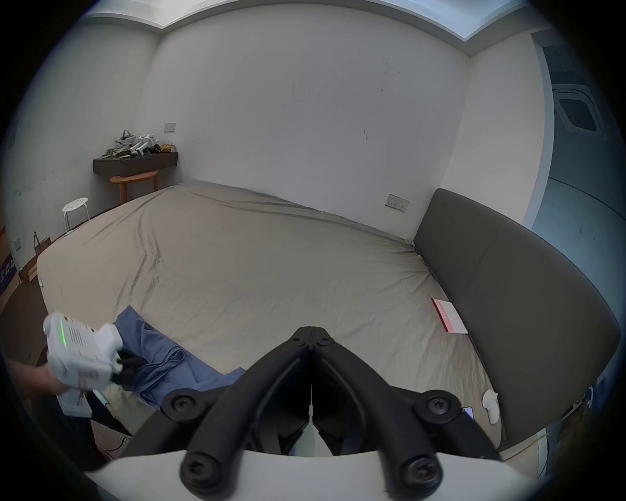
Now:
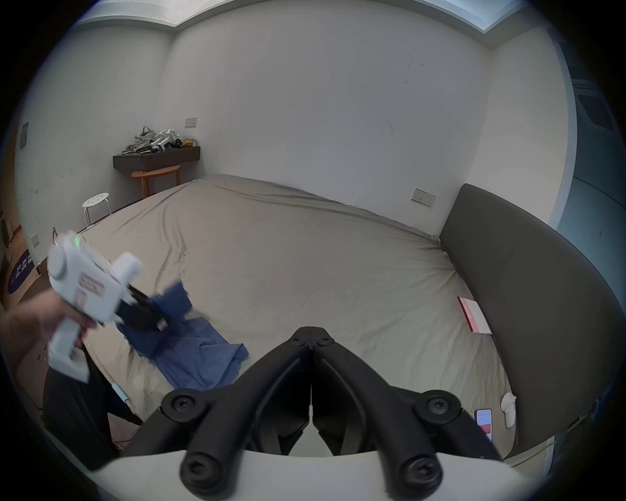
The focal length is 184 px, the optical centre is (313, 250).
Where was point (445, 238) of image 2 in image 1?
[419, 241]
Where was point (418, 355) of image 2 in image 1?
[391, 356]
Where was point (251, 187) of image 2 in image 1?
[226, 194]
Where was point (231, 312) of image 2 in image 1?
[203, 318]
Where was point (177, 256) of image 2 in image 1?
[152, 262]
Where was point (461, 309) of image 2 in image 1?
[436, 310]
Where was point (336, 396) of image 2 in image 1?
on the gripper
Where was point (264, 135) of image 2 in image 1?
[241, 142]
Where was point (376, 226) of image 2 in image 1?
[349, 232]
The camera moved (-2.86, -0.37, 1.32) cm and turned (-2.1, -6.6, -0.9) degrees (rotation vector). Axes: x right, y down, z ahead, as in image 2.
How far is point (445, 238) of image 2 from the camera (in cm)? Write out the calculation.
In image 1: (419, 241)
Lens distortion: too large to triangulate
Depth by eye ≈ 113.0 cm
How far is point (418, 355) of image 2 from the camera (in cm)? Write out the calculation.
In image 1: (391, 356)
Lens distortion: too large to triangulate
Depth by eye ≈ 41.1 cm
